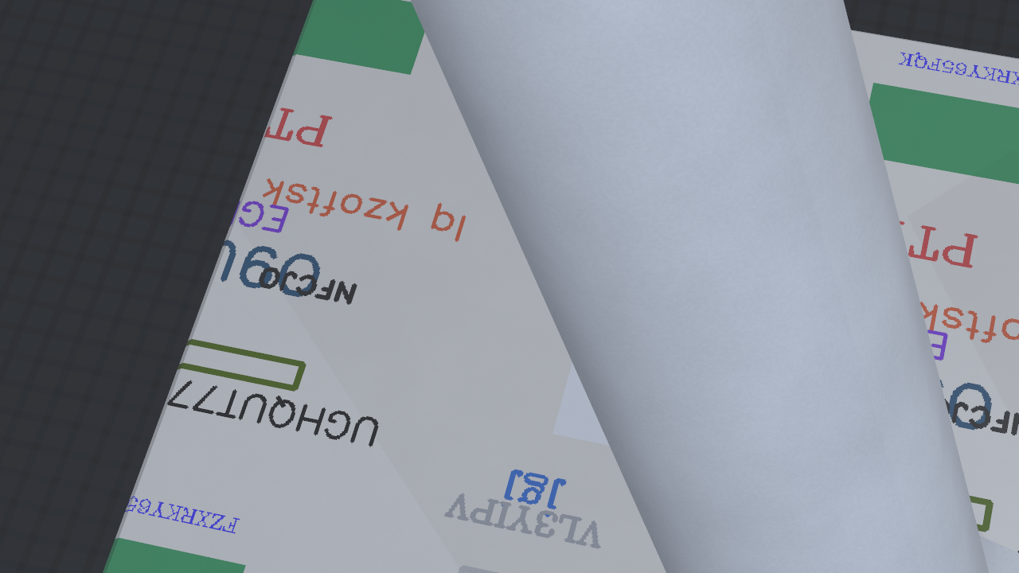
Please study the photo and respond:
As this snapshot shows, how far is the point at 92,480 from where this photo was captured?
6.208 feet

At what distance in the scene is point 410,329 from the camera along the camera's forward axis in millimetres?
966

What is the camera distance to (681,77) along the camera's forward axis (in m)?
0.400

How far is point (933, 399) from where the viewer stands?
51.6cm

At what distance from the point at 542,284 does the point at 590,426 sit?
479mm

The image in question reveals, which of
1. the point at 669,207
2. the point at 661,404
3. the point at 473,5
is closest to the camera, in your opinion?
the point at 473,5

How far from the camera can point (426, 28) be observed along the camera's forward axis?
16.22 inches

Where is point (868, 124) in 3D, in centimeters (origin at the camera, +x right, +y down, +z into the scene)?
(6.7, -3.0, 45.6)

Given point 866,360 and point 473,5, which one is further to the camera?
point 866,360

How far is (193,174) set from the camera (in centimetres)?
203.6

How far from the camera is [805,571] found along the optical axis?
20.29 inches

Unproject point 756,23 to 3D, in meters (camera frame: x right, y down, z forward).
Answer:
(0.040, -0.043, 0.401)

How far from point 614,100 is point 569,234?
40mm

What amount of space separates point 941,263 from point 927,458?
465 mm

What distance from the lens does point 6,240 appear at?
2.011m

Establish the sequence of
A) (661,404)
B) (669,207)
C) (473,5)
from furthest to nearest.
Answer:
(661,404) → (669,207) → (473,5)

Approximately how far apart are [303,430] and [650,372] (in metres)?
0.493

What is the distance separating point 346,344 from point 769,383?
1.679ft

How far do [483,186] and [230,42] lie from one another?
3.749 ft

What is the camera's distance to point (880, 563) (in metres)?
0.521

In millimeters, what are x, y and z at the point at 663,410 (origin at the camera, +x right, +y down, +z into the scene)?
(30, 24, 475)

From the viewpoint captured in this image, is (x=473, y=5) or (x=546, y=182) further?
(x=546, y=182)
